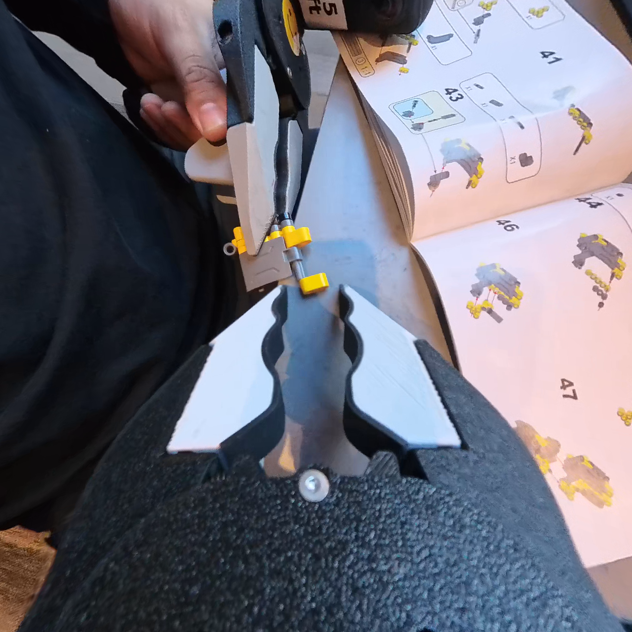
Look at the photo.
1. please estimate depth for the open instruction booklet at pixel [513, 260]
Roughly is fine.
~0.14 meters.
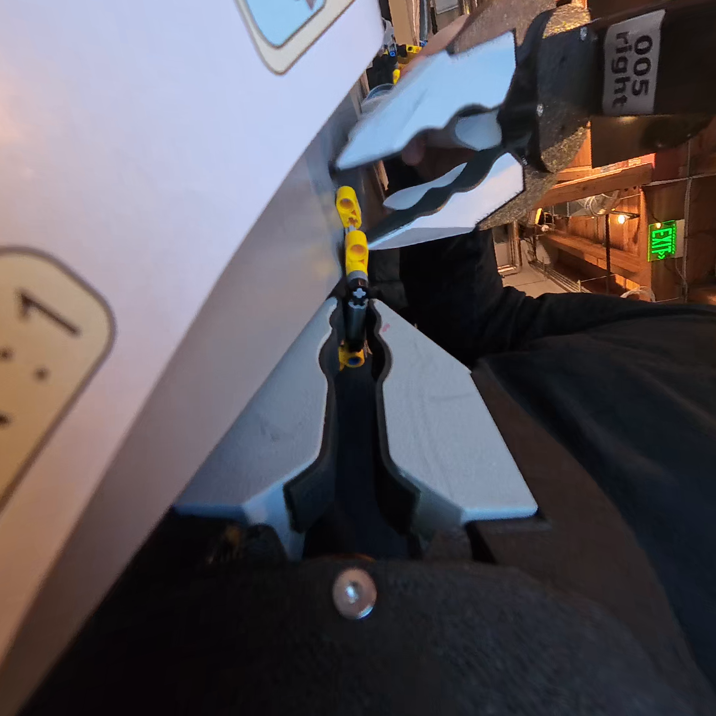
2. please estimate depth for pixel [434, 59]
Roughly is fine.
~0.14 meters.
